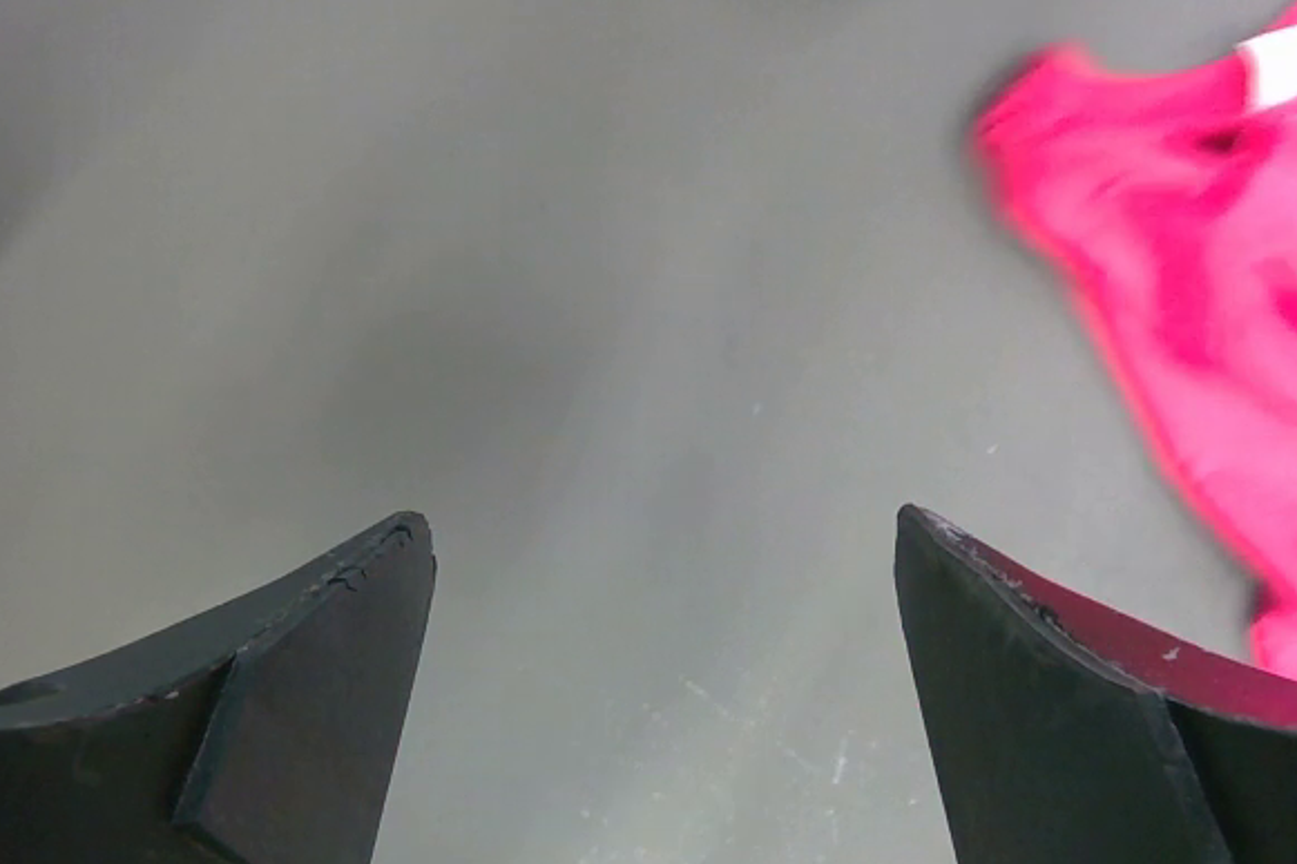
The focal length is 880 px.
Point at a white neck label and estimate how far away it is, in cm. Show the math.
Location: (1291, 59)
Opposite edges: (1283, 27), (1295, 97)
Apparent size = sqrt((1295 - 1283)^2 + (97 - 27)^2) = 71 px
True size ≈ 2.7 cm
Distance = focal length * true size / apparent size = 880 * 2.7 / 71 = 33.5 cm
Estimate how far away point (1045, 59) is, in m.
0.294
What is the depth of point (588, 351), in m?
0.246
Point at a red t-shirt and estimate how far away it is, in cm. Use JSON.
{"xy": [1190, 204], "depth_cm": 30.5}
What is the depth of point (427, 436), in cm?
23.3
